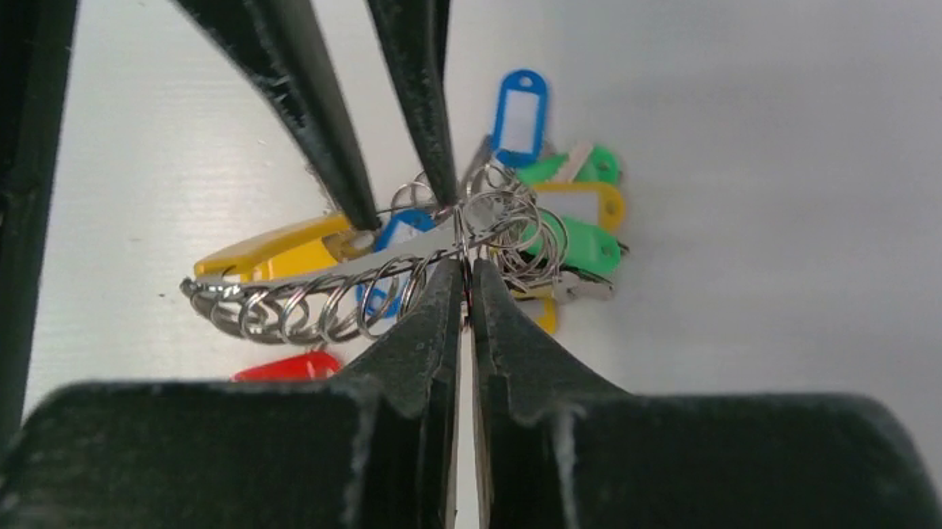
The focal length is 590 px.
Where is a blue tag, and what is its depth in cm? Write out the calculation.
Position in the image: (521, 105)
Opposite edges: (496, 114), (545, 122)
Size in pixels = sqrt((545 - 496)^2 + (122 - 114)^2) = 50 px
Physical size ≈ 2.2 cm
Distance = focal length * physical size / size in pixels = 590 * 2.2 / 50 = 26.0 cm
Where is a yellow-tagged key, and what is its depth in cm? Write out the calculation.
Position in the image: (589, 202)
Opposite edges: (537, 184), (625, 213)
Size in pixels = sqrt((625 - 537)^2 + (213 - 184)^2) = 93 px
Physical size ≈ 3.9 cm
Distance = focal length * physical size / size in pixels = 590 * 3.9 / 93 = 24.7 cm
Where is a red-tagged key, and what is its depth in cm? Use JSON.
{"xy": [302, 362], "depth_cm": 23.8}
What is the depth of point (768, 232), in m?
0.25
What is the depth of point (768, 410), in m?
0.03
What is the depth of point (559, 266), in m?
0.23
